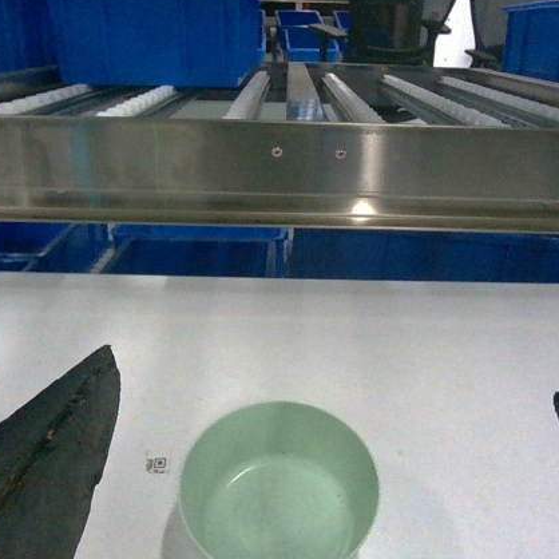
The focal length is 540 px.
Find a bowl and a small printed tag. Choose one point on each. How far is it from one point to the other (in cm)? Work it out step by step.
Bowl: pixel (278, 483), depth ~ 36.2 cm
Small printed tag: pixel (158, 463), depth ~ 37.5 cm
Gap in the image plane ~ 8.5 cm
Depth gap = 37.5 - 36.2 = 1.3 cm
Total distance = sqrt(gap in the image plane**2 + depth gap**2) = sqrt(8.5**2 + 1.3**2) = 8.6 cm
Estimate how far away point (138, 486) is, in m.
0.36
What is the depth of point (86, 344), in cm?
48.7
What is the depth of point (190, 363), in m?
0.47
